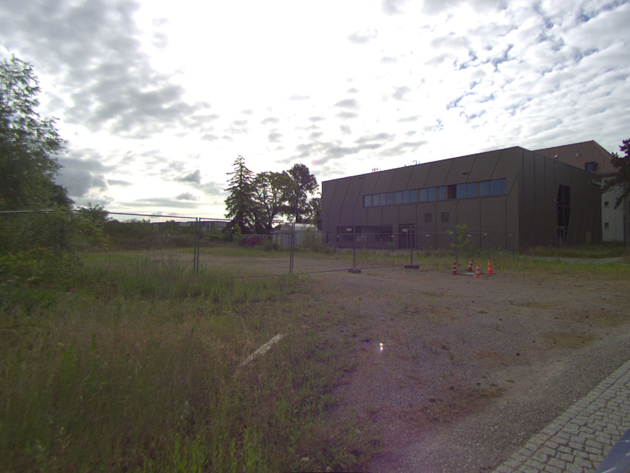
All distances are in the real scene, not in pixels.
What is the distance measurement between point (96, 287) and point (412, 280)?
9.24 m

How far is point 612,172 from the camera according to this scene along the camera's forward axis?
62.9 metres

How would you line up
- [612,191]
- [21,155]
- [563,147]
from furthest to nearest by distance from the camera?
[563,147], [612,191], [21,155]

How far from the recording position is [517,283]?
39.6 ft

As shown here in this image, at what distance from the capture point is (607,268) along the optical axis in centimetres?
1756

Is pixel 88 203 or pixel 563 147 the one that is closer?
pixel 88 203

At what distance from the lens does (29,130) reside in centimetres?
1144

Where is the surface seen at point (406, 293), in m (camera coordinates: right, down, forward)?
(2.42, 1.45, 10.20)

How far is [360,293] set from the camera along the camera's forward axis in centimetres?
1027

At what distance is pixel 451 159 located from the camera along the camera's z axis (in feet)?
140

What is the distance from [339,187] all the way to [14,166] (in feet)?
157

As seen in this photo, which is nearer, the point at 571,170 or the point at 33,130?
the point at 33,130

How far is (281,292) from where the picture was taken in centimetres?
994

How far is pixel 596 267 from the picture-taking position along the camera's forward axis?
708 inches

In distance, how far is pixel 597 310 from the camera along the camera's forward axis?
790 cm

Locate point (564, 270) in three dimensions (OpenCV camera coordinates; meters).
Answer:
(10.96, 1.43, 16.79)

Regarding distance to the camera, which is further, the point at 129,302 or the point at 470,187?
the point at 470,187

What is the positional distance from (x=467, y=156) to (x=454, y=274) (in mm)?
30935

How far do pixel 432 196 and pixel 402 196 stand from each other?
3.68 meters

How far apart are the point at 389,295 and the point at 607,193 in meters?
71.8

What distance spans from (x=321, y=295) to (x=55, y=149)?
9840 mm

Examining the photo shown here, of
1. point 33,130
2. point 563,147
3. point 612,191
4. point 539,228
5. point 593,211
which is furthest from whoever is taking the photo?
point 563,147

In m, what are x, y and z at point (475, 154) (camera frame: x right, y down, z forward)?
(16.88, -8.32, 40.44)
